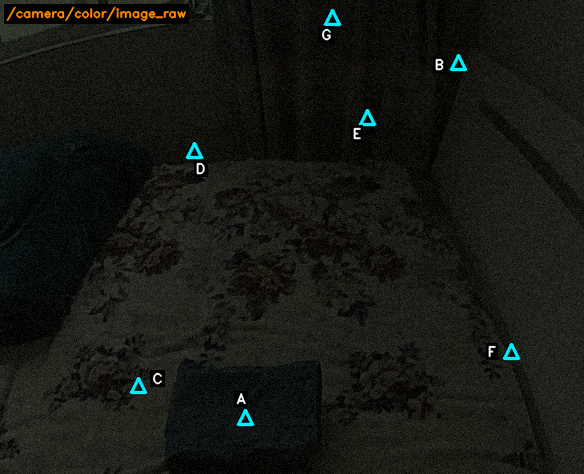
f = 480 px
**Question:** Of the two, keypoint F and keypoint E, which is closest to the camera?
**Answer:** keypoint F

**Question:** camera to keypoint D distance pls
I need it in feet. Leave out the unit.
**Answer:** 6.2

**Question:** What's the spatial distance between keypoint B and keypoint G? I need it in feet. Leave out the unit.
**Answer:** 1.5

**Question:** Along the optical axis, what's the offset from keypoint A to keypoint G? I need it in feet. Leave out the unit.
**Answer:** 2.5

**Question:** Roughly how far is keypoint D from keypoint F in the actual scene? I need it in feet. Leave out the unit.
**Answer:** 4.6

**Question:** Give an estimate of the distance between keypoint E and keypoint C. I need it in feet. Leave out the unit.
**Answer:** 4.1

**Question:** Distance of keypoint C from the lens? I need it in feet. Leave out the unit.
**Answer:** 2.9

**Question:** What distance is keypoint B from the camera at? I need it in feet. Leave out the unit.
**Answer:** 5.1

